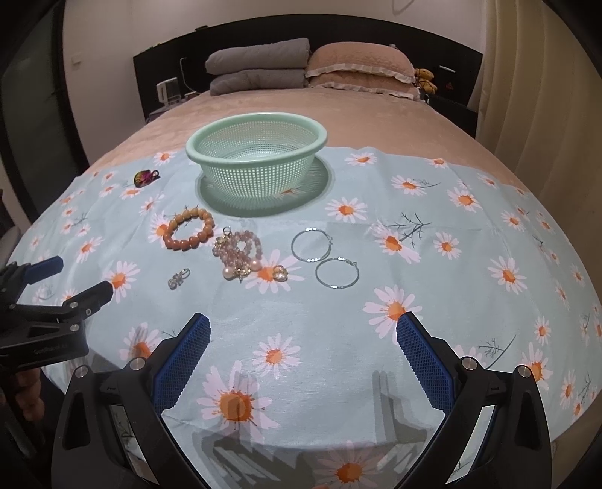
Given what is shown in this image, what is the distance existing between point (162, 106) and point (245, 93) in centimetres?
87.3

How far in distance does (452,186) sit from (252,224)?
1.119 ft

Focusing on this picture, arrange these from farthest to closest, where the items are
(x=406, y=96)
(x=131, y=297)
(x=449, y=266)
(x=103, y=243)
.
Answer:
(x=406, y=96) → (x=103, y=243) → (x=449, y=266) → (x=131, y=297)

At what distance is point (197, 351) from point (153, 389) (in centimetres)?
4.0

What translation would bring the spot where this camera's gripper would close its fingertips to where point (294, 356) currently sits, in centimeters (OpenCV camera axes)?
(-0.5, 4.6, 3.9)

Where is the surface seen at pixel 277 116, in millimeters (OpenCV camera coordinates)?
(-41, -241, 364)

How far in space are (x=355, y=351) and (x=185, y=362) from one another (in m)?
0.134

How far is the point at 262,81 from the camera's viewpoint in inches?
42.61

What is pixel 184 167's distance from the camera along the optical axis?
14.83 inches

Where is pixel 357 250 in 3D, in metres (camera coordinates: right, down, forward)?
(0.063, 0.000, 0.249)

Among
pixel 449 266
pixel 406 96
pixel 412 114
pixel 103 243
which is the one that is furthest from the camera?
pixel 406 96

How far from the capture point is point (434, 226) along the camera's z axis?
0.878ft

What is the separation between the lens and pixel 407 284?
0.703 feet

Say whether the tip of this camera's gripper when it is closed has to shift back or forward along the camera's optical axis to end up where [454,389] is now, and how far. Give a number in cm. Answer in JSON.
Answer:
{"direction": "back", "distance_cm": 7.6}

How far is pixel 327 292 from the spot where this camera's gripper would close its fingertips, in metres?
0.086

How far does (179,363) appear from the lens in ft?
0.243

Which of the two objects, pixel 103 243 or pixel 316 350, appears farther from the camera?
pixel 103 243

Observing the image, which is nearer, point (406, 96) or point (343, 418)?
point (343, 418)

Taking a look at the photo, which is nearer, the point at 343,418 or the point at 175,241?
the point at 343,418

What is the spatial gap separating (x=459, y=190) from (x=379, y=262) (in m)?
0.241

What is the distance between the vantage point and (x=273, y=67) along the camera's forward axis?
103.3 centimetres

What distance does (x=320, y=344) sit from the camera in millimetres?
175

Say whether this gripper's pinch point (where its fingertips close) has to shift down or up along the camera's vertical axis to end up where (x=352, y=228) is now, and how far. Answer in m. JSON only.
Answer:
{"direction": "up", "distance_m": 0.063}

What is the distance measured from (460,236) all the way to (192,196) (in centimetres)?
38.7

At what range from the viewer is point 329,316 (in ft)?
0.635

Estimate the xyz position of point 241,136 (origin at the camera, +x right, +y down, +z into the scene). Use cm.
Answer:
(-10.7, -20.9, 38.1)

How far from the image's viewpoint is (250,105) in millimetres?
740
